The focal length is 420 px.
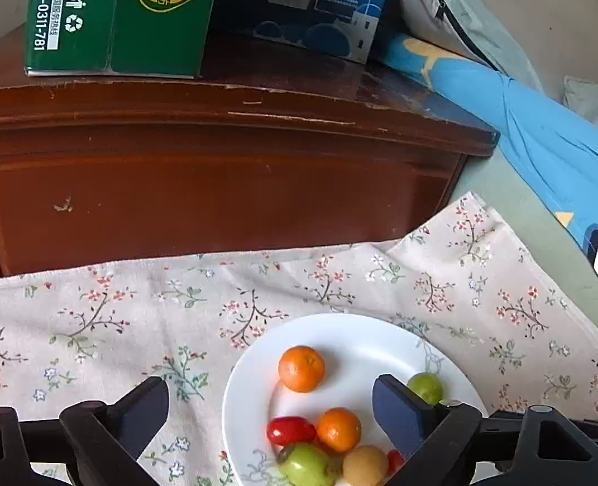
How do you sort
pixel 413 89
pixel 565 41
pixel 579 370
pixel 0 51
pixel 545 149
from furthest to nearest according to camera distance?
pixel 565 41 → pixel 413 89 → pixel 545 149 → pixel 579 370 → pixel 0 51

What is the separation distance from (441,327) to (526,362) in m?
0.097

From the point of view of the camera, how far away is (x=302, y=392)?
0.889ft

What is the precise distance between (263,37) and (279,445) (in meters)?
0.469

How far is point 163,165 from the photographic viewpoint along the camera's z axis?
0.290m

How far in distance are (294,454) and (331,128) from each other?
22.9 centimetres

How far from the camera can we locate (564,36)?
0.843m

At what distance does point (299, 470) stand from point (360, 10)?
1.643 feet

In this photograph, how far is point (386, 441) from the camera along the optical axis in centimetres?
26.5

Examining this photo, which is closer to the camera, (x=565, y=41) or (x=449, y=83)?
(x=449, y=83)

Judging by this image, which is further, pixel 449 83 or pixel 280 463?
pixel 449 83

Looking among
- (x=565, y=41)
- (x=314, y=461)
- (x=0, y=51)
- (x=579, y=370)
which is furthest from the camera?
(x=565, y=41)

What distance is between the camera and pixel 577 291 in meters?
0.319

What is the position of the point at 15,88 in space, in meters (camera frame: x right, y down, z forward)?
(-0.167, -0.098, 0.196)

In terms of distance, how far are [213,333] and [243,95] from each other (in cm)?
17.5

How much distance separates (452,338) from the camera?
1.188 ft

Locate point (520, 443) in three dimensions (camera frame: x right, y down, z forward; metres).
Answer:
(0.049, 0.042, 0.074)

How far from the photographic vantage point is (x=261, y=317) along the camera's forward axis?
1.070 feet

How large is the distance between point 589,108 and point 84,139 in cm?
108.8

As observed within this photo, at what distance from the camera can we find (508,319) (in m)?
0.376

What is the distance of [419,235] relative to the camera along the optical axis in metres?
0.437

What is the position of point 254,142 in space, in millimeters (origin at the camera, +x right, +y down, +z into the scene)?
(-33, -76, 309)

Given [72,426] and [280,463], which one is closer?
[72,426]
